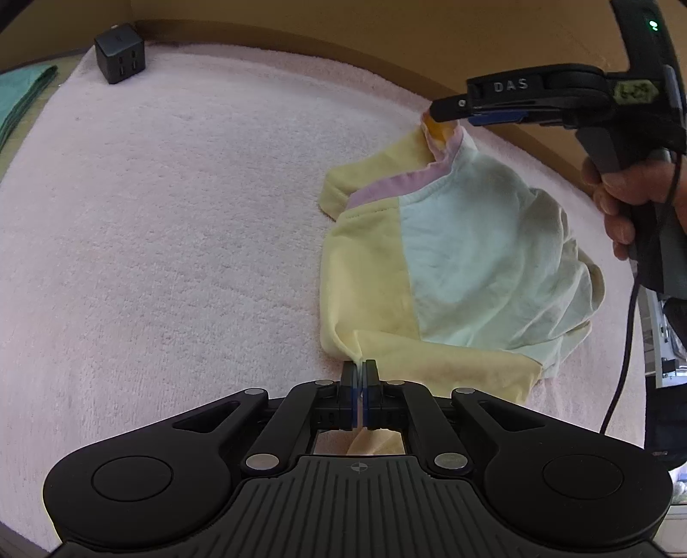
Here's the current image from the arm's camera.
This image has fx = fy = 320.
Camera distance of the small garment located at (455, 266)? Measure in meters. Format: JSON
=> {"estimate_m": 0.182}
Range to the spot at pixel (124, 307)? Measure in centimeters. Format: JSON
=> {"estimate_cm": 15.7}
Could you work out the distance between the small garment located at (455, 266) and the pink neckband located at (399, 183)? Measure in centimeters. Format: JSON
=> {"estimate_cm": 6.4}
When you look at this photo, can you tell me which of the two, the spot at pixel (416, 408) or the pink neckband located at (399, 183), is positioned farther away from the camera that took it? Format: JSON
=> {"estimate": "pink neckband located at (399, 183)"}
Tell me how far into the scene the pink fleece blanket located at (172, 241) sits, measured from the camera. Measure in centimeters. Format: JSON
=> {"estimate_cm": 17.9}
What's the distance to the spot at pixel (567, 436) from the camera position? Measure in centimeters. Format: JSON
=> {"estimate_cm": 6.0}
